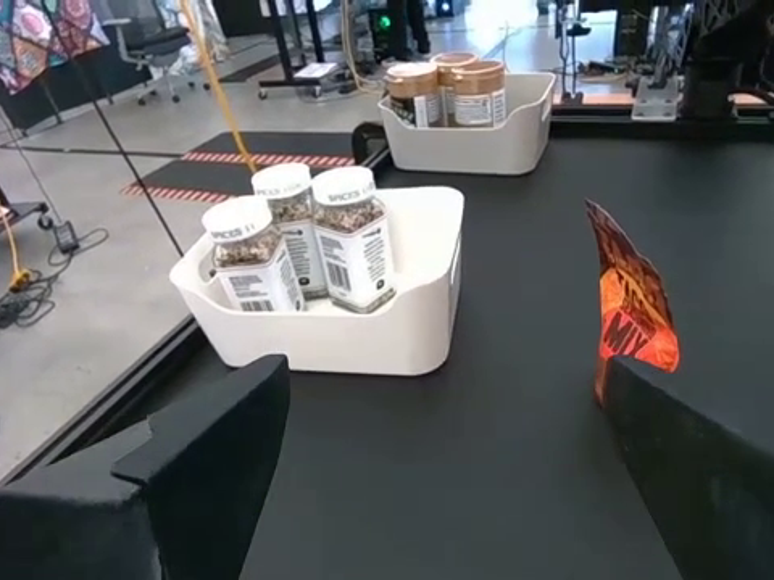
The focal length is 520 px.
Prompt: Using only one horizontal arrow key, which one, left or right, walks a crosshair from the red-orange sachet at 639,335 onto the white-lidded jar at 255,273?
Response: left

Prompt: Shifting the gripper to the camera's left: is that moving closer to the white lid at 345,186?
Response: yes

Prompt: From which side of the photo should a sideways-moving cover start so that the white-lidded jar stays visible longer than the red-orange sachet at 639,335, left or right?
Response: right

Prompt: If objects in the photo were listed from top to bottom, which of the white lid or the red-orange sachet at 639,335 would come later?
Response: the red-orange sachet

